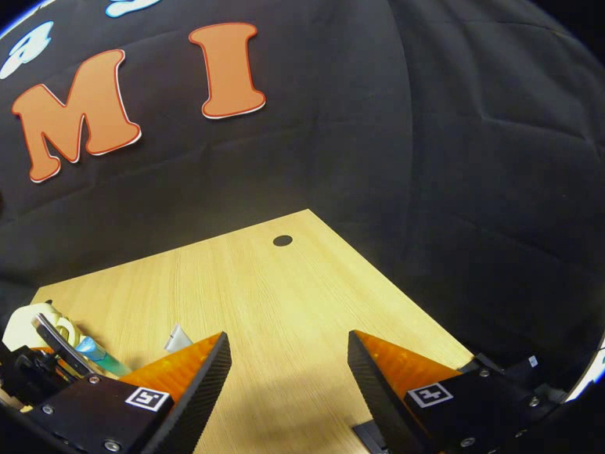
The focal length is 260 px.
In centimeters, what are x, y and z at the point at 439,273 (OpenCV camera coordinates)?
(44.0, 16.7, 70.9)

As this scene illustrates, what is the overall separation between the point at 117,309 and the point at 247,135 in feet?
1.97

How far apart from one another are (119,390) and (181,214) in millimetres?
651

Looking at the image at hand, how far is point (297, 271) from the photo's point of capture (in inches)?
20.80

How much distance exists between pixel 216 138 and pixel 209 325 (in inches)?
19.15

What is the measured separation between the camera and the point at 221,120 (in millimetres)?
545

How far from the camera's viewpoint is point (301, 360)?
33.0 cm

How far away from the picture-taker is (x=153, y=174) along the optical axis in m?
0.54

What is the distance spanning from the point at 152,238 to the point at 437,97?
89.2 cm

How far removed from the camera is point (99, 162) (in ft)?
1.49

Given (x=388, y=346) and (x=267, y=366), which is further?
(x=267, y=366)

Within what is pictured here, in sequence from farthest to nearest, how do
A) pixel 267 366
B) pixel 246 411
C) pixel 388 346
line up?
pixel 267 366 > pixel 246 411 > pixel 388 346

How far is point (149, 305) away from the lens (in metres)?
0.47

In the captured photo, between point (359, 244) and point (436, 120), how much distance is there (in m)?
0.53

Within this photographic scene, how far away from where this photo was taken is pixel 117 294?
0.51 meters

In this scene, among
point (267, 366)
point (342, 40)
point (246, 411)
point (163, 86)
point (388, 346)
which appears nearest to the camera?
point (388, 346)

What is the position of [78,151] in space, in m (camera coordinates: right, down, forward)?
(-0.543, -0.214, 0.405)

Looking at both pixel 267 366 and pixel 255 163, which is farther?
pixel 255 163

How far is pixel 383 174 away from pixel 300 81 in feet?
1.23

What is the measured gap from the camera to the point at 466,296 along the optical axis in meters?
0.65

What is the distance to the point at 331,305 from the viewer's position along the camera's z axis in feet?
1.40

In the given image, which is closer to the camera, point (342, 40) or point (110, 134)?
point (110, 134)

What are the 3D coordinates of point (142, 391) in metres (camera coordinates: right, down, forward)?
(-0.060, 0.073, 0.061)
